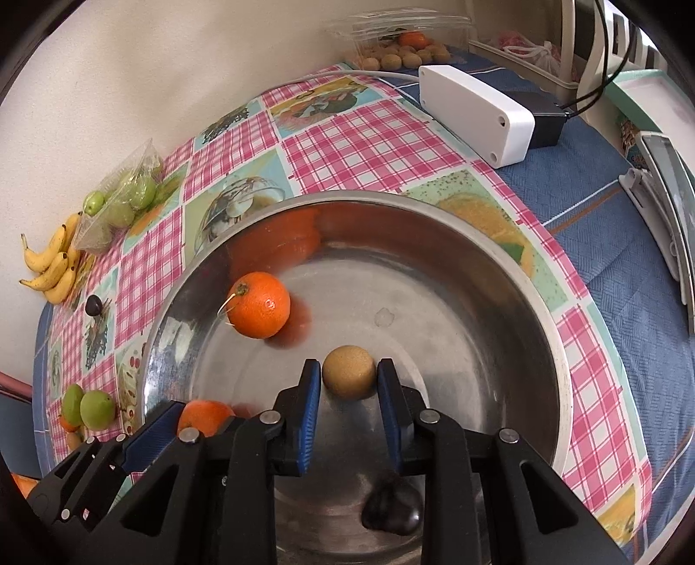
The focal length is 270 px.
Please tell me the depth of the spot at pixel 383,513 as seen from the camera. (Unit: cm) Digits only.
8.7

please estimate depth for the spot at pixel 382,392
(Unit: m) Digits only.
0.100

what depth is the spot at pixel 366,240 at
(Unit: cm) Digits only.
14.7

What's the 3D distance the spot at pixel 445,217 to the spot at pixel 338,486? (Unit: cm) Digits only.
14.6

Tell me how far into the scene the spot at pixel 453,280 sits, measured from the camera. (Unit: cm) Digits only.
12.6

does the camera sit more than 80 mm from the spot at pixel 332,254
yes

